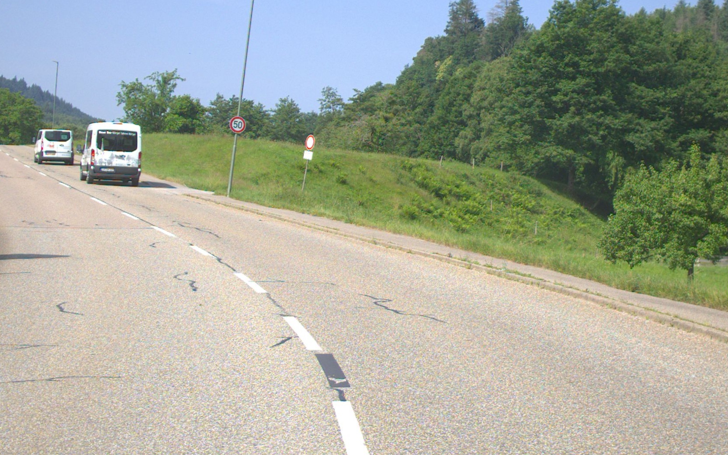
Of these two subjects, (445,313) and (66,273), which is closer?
(445,313)

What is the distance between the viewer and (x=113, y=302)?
18015mm

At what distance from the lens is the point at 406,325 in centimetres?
1579

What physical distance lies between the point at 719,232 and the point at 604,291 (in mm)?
31237

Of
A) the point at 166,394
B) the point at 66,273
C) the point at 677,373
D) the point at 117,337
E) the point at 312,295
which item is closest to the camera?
the point at 166,394

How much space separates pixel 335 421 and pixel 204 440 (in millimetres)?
1049

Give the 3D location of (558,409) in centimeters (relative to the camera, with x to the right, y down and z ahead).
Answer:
(133, 124, 1030)

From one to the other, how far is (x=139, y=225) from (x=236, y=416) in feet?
78.0

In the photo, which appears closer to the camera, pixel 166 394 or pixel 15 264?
pixel 166 394

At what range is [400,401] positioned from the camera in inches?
415

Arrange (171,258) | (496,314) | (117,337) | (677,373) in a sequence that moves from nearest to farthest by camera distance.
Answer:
(677,373) → (117,337) → (496,314) → (171,258)

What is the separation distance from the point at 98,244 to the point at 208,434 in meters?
18.6

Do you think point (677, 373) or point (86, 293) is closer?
point (677, 373)

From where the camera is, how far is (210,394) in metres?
11.0

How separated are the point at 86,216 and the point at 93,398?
87.3 ft

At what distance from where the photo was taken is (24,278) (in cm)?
2082

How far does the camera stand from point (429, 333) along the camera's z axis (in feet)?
49.6

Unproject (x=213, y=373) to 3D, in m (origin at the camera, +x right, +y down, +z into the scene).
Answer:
(-1.21, 1.16, 12.11)

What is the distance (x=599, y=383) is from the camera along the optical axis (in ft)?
38.1

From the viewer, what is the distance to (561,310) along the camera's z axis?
17570 millimetres

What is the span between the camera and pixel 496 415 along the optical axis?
10.1m

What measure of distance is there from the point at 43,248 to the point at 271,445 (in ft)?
59.8

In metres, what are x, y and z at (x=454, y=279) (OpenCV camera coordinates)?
(1.31, 0.75, 21.83)
